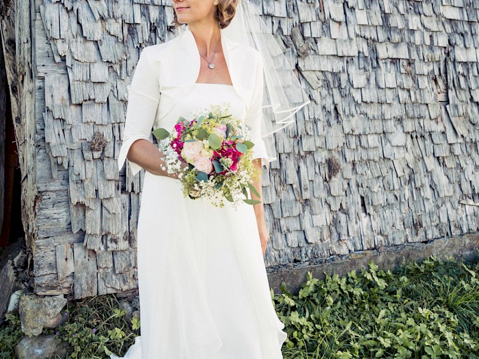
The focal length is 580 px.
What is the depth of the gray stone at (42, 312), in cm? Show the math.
Opposite edges: (19, 303), (66, 303)
True size ≈ 25.9 cm
Size in the image = 66 - 19 = 47 px
Distance = focal length · true size / size in the image = 580 · 25.9 / 47 = 319.6 cm
